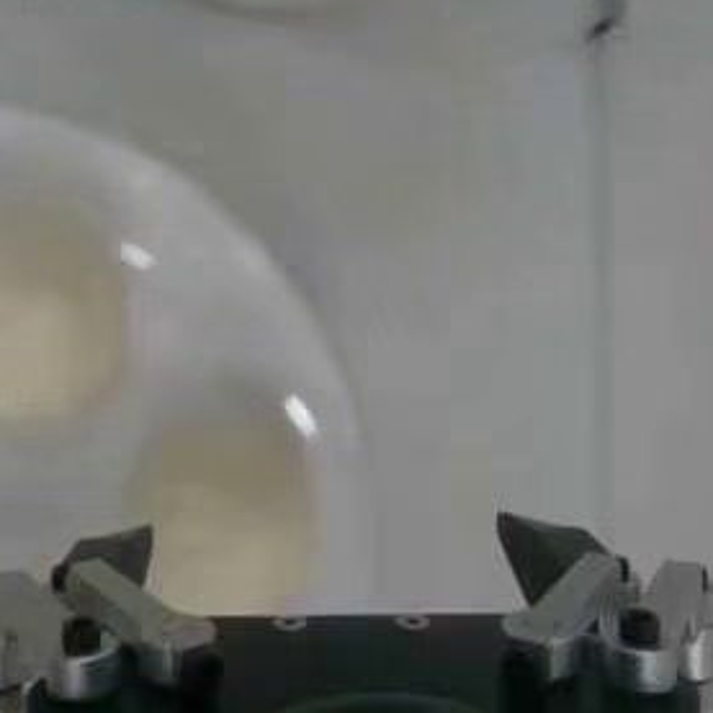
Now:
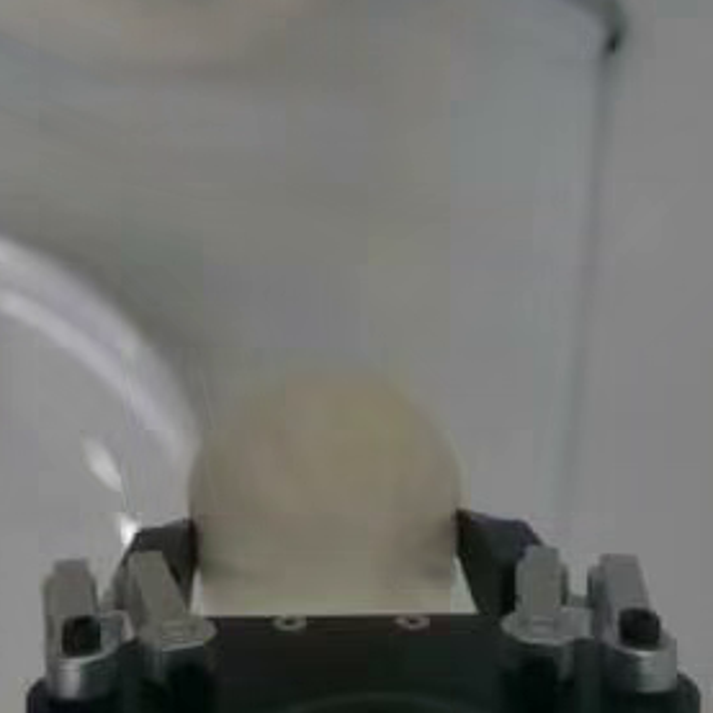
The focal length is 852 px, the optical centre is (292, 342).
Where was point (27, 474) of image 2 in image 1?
[63, 478]
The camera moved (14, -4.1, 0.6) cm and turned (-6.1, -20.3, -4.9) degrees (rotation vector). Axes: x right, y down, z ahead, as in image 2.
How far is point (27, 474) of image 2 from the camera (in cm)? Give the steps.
Match in image 1: (63, 478)
Lens distortion: small
Corrected for the turn = (63, 478) rotated by (6.1, 20.3, 4.9) degrees = (365, 376)
Disparity in x = 365 - 27 = 338 px
Pixels from centre = 365 - 292 = 73 px
Depth = (focal length * move right - pixels from centre * move ahead) / disparity = (852 * 14 - 73 * 0.6) / 338 = (11928 - 43.8) / 338 = 11884.2 / 338 = 35.2 cm
